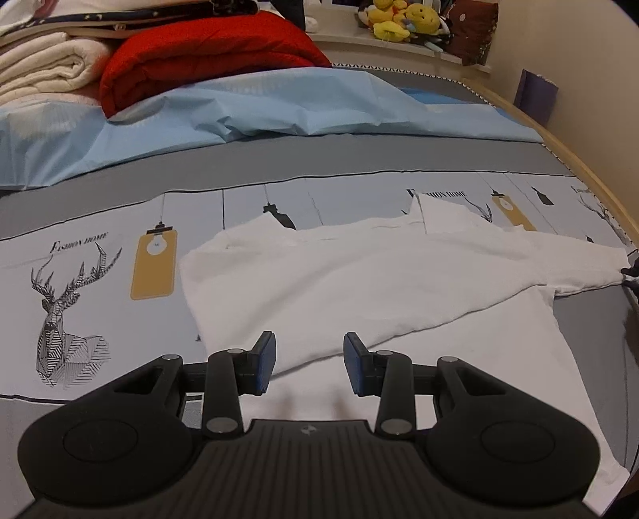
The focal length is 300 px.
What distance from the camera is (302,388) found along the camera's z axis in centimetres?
25.5

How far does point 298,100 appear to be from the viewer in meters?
0.57

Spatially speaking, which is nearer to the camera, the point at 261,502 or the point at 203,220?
the point at 261,502

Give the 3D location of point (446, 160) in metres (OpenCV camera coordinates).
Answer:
(0.286, -0.227, 0.562)

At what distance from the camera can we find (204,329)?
0.29 meters

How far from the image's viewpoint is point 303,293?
333 mm

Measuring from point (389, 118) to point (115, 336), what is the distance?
0.65 meters

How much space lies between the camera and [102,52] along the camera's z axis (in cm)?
43.9

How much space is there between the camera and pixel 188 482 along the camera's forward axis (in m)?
0.04

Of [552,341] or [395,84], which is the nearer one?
[552,341]

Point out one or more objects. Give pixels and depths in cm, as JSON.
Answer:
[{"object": "printed bed sheet", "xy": [100, 256], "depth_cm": 34.5}, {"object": "white shirt", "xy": [360, 276], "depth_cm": 35.2}]

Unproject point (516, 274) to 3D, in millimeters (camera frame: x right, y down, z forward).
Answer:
(303, 11, 368)

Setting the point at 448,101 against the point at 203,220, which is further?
the point at 448,101

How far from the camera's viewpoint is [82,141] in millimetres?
480

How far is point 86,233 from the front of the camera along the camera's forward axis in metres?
0.37

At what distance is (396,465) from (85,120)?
784mm

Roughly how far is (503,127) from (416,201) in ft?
2.11

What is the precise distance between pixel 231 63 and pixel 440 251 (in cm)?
55.6
